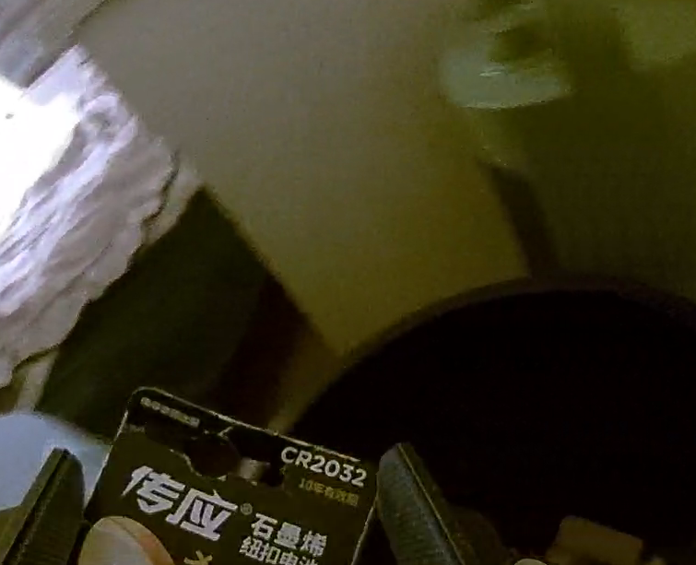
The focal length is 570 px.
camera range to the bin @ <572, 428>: 13 inches.
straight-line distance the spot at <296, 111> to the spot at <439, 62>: 6 inches.
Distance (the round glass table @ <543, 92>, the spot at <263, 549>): Not visible.
